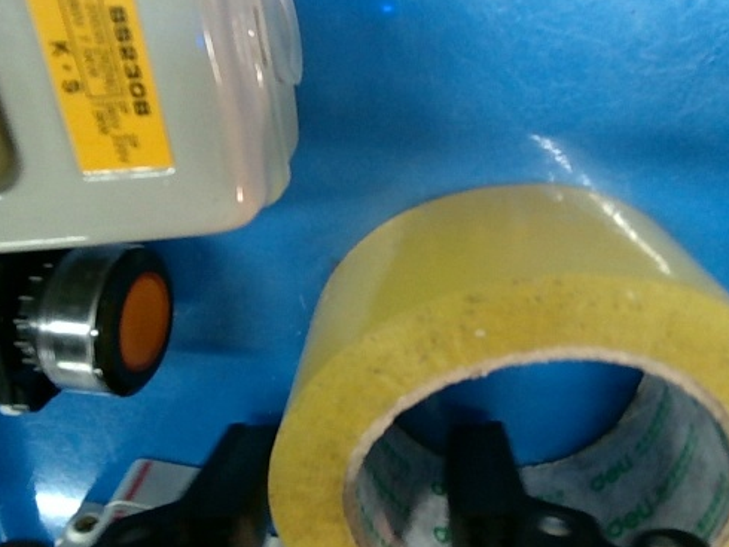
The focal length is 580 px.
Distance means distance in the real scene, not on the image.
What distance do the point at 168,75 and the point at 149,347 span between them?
81 millimetres

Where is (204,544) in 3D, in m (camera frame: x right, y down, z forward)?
(-0.030, 0.051, 0.113)

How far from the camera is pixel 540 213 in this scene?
117 millimetres

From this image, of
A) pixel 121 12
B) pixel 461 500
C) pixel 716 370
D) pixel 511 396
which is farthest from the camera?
pixel 511 396

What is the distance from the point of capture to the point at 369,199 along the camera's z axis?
0.139 metres

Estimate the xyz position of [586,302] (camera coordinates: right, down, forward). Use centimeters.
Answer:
(3.6, 0.5, 9.1)

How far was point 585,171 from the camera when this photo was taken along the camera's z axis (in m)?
0.132

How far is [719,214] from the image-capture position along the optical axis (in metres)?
0.135

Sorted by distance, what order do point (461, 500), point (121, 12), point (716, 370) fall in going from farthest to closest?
point (461, 500) → point (716, 370) → point (121, 12)

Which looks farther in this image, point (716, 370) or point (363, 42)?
point (363, 42)

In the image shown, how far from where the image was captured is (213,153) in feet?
0.282

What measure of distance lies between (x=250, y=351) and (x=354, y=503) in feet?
0.188

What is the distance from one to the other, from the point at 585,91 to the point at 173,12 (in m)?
0.088

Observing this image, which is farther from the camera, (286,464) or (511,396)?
(511,396)

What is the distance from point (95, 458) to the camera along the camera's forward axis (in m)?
0.185

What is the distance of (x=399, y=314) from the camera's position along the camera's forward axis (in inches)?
3.75

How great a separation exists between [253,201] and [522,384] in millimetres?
103

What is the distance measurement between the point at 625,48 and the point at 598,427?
106 millimetres

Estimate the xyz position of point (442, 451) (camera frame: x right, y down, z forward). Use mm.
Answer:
(23, 52, 172)

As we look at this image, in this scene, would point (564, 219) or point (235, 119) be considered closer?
point (235, 119)

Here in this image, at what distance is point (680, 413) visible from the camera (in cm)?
13.9

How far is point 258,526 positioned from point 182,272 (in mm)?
65

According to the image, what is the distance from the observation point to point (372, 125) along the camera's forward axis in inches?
5.16
